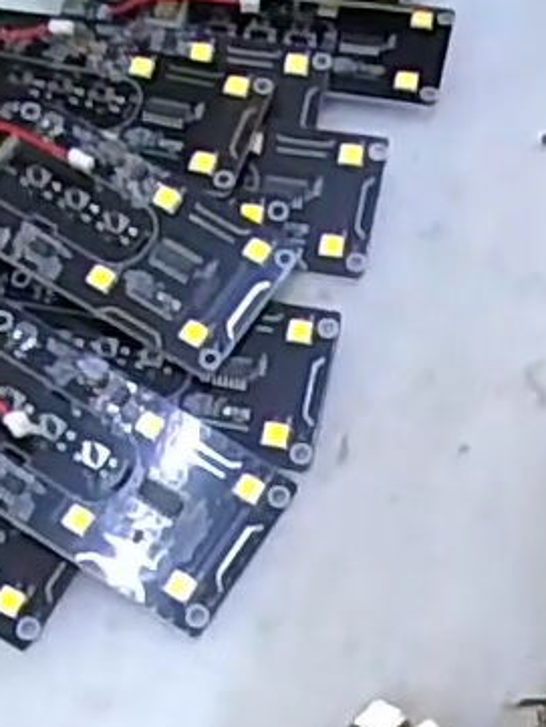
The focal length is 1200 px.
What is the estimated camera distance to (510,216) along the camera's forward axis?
0.278m

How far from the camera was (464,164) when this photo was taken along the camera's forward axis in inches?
11.38

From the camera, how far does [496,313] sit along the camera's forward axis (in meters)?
0.265

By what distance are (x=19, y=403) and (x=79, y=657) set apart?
0.053 m

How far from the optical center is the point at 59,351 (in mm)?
254

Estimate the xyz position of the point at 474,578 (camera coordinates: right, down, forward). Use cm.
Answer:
(3.9, 4.2, 23.1)

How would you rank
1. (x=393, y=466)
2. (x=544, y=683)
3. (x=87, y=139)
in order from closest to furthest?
(x=544, y=683) → (x=393, y=466) → (x=87, y=139)

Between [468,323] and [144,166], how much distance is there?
8.1 centimetres

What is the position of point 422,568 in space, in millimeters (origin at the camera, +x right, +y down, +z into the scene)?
(29, 40, 234)

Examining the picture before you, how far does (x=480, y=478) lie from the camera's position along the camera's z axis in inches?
9.56

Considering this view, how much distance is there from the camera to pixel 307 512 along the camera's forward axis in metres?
0.242

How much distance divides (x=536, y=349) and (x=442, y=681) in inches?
3.00

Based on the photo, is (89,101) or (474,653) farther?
(89,101)

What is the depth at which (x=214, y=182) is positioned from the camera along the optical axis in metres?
0.275

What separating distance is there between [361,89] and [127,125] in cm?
6.0

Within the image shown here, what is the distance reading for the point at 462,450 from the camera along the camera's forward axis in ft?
0.810

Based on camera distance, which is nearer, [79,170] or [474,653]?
[474,653]

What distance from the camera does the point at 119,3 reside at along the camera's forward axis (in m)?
0.317

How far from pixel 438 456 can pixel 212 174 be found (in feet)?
0.274

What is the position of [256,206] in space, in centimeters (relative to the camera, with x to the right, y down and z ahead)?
(-0.4, -3.6, 27.3)

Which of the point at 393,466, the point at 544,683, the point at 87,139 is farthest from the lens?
the point at 87,139
